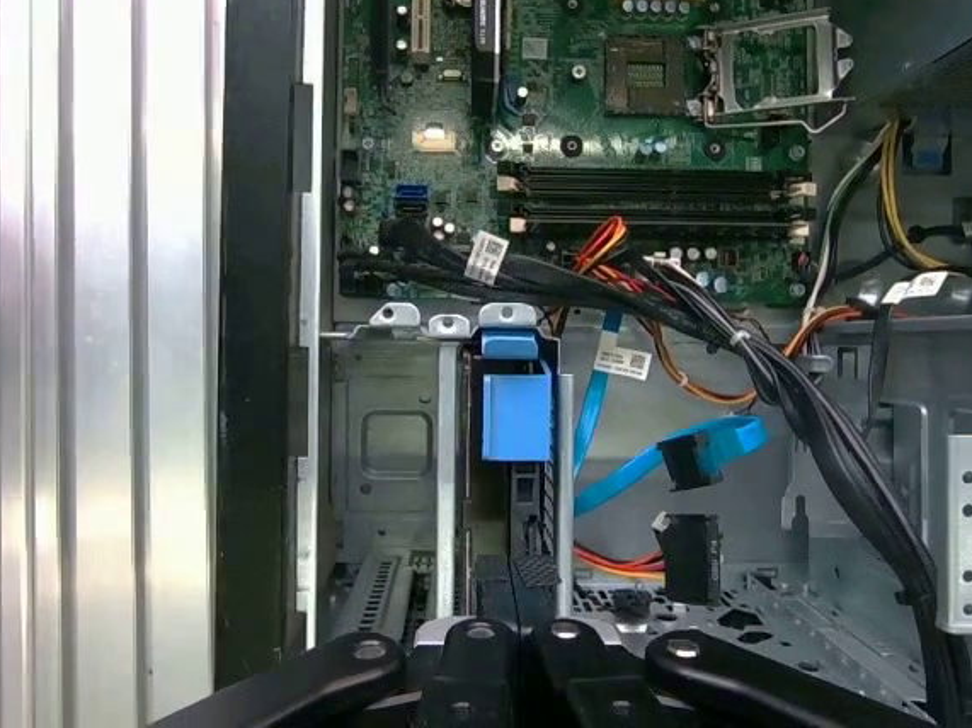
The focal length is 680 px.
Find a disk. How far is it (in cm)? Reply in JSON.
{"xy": [520, 414], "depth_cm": 20.5}
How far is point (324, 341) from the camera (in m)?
0.204
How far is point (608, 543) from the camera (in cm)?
36.1
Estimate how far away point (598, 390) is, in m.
0.306
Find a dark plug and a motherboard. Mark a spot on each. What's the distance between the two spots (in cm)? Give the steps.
Dark plug: pixel (690, 557), depth ≈ 18.7 cm
Motherboard: pixel (610, 99), depth ≈ 34.8 cm
Offset across the image ≈ 18.2 cm
Depth offset = 34.8 − 18.7 = 16.1 cm
Straight-line distance = √(offset across the image² + depth offset²) = √(18.2² + 16.1²) = 24.3 cm
